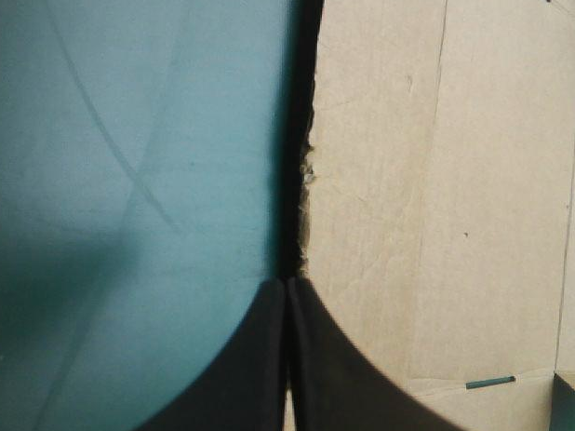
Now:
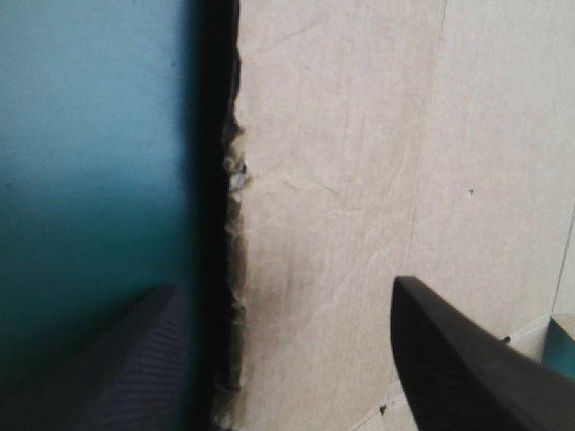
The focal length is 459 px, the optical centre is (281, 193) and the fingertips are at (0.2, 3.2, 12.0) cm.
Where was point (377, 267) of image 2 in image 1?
[394, 268]
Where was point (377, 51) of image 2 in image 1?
[391, 121]
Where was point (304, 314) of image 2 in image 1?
[344, 280]
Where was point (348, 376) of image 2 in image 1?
[374, 348]
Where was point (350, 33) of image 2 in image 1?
[374, 108]
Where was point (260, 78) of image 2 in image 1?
[323, 123]
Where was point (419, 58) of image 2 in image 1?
[419, 131]
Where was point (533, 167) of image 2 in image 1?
[518, 227]
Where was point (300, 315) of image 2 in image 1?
[341, 280]
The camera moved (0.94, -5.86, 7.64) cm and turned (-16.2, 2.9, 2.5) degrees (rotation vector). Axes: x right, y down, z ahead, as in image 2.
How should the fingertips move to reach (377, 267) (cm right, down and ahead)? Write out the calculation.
In image 1: (394, 268)
Lens distortion: small
Corrected for the turn = (394, 268) rotated by (16.2, -2.9, -2.5) degrees = (369, 133)
Disparity in y = 133 - 267 = -134 px
Pixels from centre = 133 - 193 = -60 px
Depth = (focal length × move down - pixels from centre × move ahead) / disparity = (459 × (-5.86) - (-60) × 7.64) / (-134) = (-2689.74 - (-458.4)) / (-134) = -2231.34 / (-134) = 16.7 cm
Right of the camera = (x - centre x) × depth / focal length = (377 - 281) × 16.7 / 459 = 3.5 cm
Down from the camera = (y - centre y) × depth / focal length = (267 - 193) × 16.7 / 459 = 2.7 cm
From the fingertips = (right, down, depth) - fingertips = (3.5, 2.7, 16.7) - (0.2, 3.2, 12.0) = (3.3, -0.5, 4.7) cm
Is that point where the fingertips would close? no
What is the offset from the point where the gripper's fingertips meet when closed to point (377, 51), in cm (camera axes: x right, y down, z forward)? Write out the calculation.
In image 1: (391, 121)
Lens distortion: small
Corrected for the turn = (391, 121) rotated by (16.2, -2.9, -2.5) degrees = (369, -25)
Disparity in y = -25 - 51 = -76 px
Pixels from centre = -25 - 193 = -218 px
Depth = (focal length × move down - pixels from centre × move ahead) / disparity = (459 × (-5.86) - (-218) × 7.64) / (-76) = (-2689.74 - (-1665.52)) / (-76) = -1024.22 / (-76) = 13.5 cm
Right of the camera = (x - centre x) × depth / focal length = (377 - 281) × 13.5 / 459 = 2.8 cm
Down from the camera = (y - centre y) × depth / focal length = (51 - 193) × 13.5 / 459 = -4.2 cm
From the fingertips = (right, down, depth) - fingertips = (2.8, -4.2, 13.5) - (0.2, 3.2, 12.0) = (2.6, -7.4, 1.5) cm
Is that point where the fingertips would close? no
